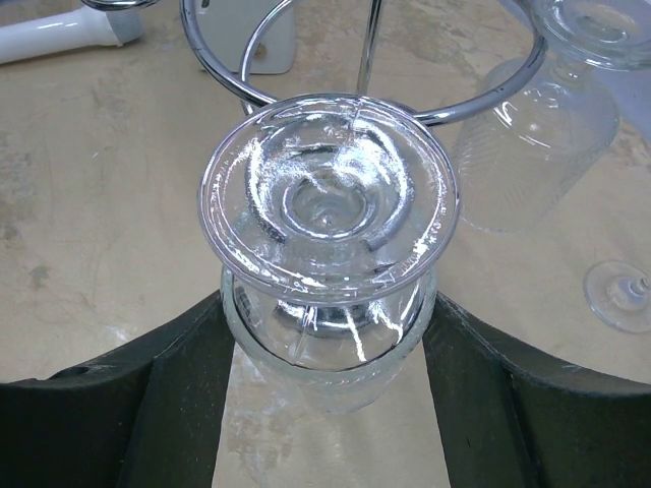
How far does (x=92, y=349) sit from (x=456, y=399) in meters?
0.31

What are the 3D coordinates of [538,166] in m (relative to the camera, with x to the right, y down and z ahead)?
(0.100, -0.041, 0.195)

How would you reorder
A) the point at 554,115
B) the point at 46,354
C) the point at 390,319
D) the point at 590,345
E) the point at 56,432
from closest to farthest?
the point at 56,432
the point at 390,319
the point at 554,115
the point at 46,354
the point at 590,345

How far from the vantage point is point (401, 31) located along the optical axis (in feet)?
1.70

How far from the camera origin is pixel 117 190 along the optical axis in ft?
1.27

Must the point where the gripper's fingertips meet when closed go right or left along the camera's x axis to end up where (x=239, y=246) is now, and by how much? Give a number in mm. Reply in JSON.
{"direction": "left", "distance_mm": 18}

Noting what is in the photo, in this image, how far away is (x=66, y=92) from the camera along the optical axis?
0.44 meters

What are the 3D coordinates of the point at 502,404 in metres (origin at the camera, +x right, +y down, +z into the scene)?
(0.031, 0.028, 0.073)

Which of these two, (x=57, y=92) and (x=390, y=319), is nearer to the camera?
(x=390, y=319)

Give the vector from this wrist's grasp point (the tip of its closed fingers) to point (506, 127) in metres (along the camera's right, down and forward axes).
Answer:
(0.082, -0.075, 0.037)

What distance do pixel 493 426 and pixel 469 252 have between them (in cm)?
31.5

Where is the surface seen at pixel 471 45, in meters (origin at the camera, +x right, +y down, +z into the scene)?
(0.178, -0.264, 0.511)

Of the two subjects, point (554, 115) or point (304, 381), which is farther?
point (554, 115)

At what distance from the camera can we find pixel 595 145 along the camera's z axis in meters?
0.19

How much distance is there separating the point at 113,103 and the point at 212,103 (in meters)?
0.11

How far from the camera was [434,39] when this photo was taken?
20.18 inches

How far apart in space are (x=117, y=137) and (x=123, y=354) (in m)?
0.40

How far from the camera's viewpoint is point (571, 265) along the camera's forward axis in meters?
0.37

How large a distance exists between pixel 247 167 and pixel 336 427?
0.26 meters

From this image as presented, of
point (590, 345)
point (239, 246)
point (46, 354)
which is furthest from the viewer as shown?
point (590, 345)

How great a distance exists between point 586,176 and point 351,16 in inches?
13.86

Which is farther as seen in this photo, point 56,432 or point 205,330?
point 205,330

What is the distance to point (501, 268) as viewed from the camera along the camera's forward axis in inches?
14.51

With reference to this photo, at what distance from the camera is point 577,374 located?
0.07 meters

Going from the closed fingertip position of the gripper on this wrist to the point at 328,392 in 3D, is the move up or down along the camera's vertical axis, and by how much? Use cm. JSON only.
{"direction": "down", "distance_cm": 2.6}

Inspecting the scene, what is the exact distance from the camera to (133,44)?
47.9 centimetres

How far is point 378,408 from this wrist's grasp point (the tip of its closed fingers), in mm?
194
